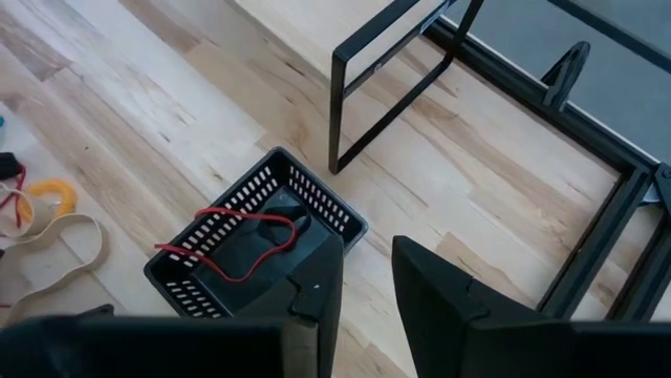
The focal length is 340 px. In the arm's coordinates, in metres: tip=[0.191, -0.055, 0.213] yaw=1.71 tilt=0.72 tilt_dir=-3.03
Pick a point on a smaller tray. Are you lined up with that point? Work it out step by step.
Smaller tray: at (278, 184)
Where the gripper would land if lowered vertically: (343, 295)
Offset right in the image ≈ -0.065 m
Offset up in the image ≈ 0.106 m
Image right, in the arm's axes = (cos(yaw), sin(yaw)) = (cos(1.71), sin(1.71)) = (-0.139, 0.990)
Image up, in the arm's axes = (-sin(yaw), cos(yaw)) = (-0.990, -0.139)
Move = offset right × image right + offset up × image up = -0.065 × (-0.139, 0.990) + 0.106 × (-0.990, -0.139) = (-0.096, -0.079) m
Goal = tip + move = (0.191, -0.055) + (-0.096, -0.079) = (0.095, -0.134) m
Length of the move = √((-0.096)² + (-0.079)²) = 0.124 m
Lined up (within 0.02 m)? 0.124 ≥ 0.02, so no
